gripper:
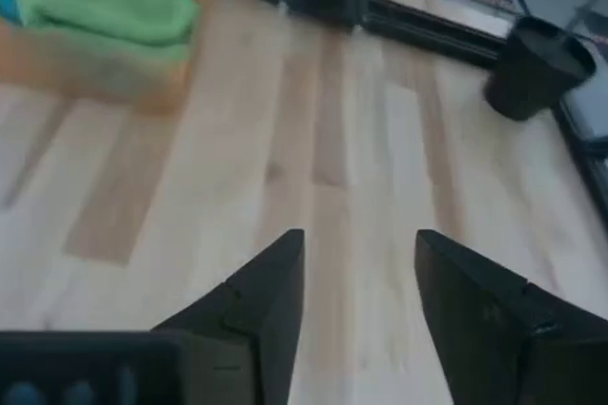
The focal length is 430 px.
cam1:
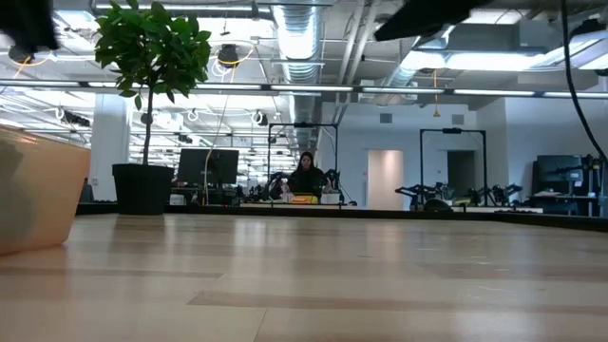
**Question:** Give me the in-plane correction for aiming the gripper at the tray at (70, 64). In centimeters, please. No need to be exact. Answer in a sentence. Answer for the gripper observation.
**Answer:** The offset is 22 centimeters to the left and 2 centimeters up.

